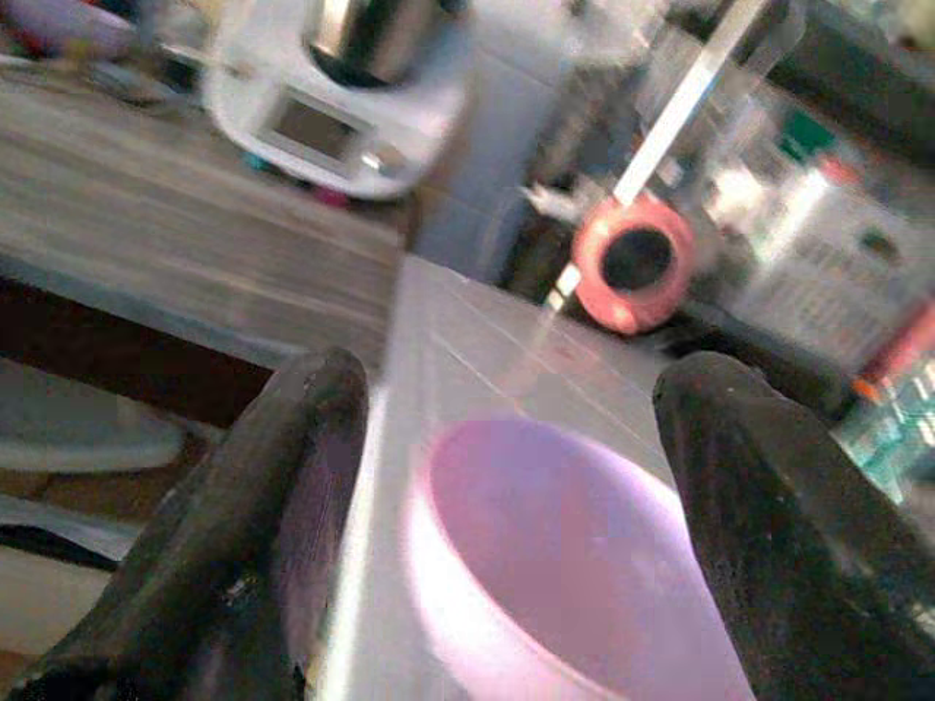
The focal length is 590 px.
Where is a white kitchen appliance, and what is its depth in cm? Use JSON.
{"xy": [355, 139], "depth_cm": 68.8}
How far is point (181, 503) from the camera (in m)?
0.06
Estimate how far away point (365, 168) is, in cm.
68.3
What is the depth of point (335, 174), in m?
0.67
